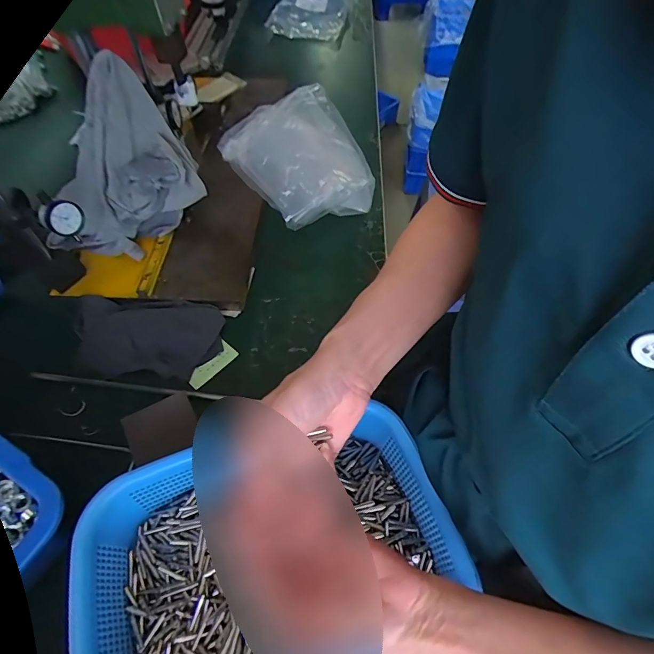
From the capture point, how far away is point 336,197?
1.836 feet

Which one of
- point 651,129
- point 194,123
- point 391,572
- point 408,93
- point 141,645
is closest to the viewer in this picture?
point 651,129

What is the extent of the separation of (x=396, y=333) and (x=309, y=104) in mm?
461

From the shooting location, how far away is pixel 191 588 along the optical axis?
0.33 m

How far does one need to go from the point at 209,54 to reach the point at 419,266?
813mm

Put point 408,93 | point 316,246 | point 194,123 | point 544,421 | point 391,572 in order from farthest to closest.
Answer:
point 408,93 > point 194,123 > point 316,246 > point 391,572 > point 544,421

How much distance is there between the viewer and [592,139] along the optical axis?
0.13 metres

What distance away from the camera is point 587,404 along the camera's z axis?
0.13 meters

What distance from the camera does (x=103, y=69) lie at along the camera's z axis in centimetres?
49.4

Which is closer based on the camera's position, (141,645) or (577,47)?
(577,47)

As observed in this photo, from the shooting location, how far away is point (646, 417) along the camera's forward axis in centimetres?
11.9

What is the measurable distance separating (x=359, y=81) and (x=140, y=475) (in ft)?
3.82

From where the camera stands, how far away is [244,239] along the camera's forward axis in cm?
60.3

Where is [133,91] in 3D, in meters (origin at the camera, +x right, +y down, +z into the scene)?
(-0.235, -0.285, 0.491)

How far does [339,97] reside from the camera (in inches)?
42.92

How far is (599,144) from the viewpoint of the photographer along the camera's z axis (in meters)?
0.12

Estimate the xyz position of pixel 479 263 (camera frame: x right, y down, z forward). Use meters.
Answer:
(0.073, -0.030, 0.192)

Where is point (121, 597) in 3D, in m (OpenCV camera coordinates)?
(-0.169, 0.222, 0.332)

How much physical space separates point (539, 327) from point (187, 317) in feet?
1.40

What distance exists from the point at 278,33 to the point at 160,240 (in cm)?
70.7

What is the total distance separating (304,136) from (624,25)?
511mm

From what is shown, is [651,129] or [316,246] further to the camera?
[316,246]

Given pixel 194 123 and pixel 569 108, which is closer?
pixel 569 108
